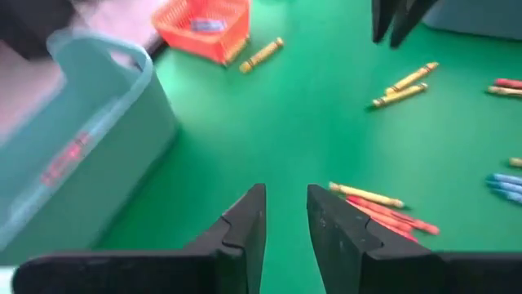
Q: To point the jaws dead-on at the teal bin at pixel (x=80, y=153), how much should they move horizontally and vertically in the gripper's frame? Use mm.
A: left by 183, then down by 33
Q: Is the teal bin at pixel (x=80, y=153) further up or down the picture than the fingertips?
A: up
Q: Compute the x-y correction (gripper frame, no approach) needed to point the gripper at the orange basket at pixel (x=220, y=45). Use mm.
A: left by 79, then up by 68
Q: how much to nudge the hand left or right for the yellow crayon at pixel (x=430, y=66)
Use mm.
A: right by 227
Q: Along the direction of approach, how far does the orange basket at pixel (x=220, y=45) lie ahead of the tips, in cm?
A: 35.3
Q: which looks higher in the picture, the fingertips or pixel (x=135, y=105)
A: pixel (x=135, y=105)
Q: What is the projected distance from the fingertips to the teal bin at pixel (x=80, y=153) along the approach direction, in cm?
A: 13.4
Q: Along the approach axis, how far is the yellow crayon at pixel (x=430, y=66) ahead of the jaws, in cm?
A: 29.7
